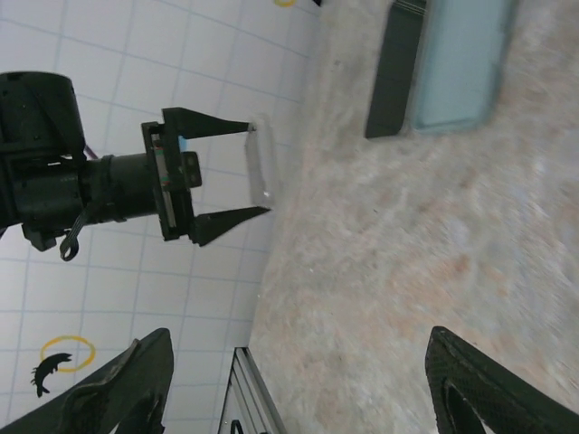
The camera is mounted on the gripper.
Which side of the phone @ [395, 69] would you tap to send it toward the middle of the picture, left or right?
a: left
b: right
b

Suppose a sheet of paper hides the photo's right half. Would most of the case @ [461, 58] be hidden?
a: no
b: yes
b

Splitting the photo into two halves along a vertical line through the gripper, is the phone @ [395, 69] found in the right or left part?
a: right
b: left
a

